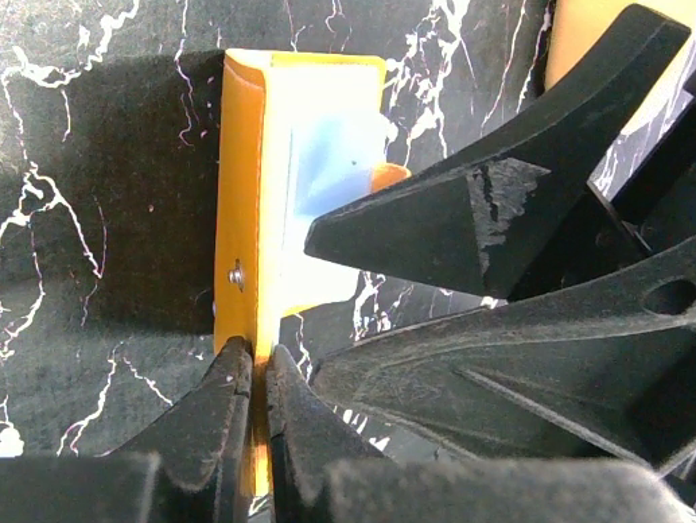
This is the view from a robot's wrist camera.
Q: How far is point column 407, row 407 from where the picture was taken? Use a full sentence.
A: Point column 407, row 407 appears at a camera distance of 14.9 cm.
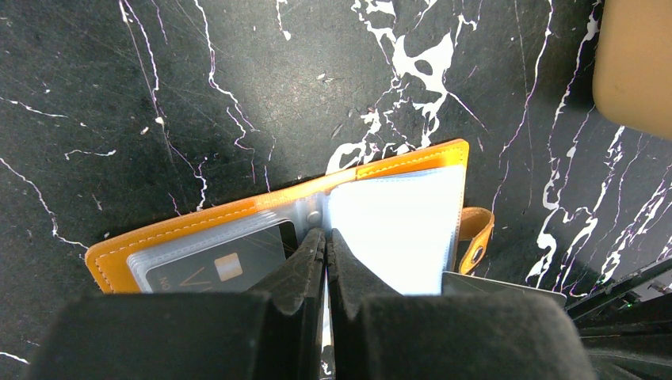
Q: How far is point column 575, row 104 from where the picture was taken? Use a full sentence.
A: Point column 575, row 104 appears at a camera distance of 18.0 cm.
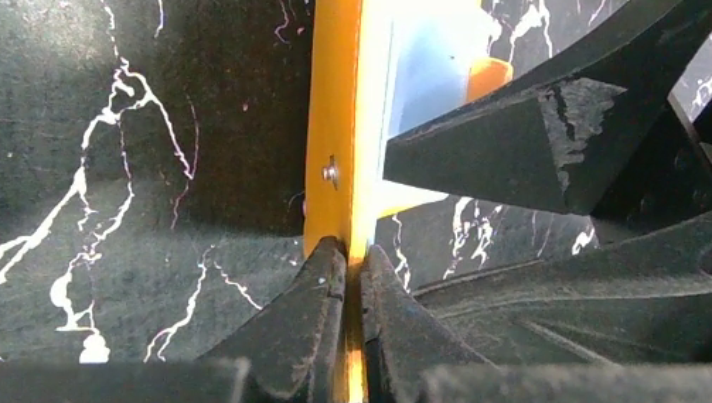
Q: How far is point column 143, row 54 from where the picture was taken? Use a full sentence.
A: Point column 143, row 54 appears at a camera distance of 15.9 cm.
